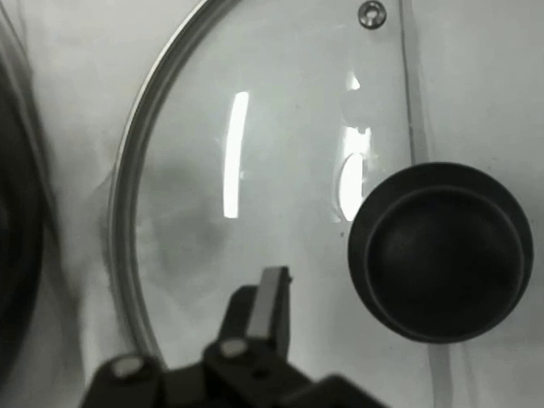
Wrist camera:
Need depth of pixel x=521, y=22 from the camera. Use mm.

208 millimeters

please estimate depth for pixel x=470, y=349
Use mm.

220 millimeters

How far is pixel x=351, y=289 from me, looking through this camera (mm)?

228 millimeters

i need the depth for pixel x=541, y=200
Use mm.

210 millimeters

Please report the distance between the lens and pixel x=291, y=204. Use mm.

232 millimeters

